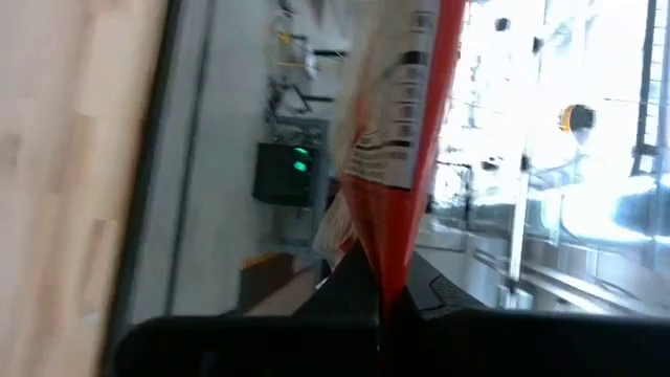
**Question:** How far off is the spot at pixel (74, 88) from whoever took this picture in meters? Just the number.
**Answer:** 0.37

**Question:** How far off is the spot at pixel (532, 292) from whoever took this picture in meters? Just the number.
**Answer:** 3.14

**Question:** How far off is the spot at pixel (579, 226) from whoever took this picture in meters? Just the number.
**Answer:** 2.81

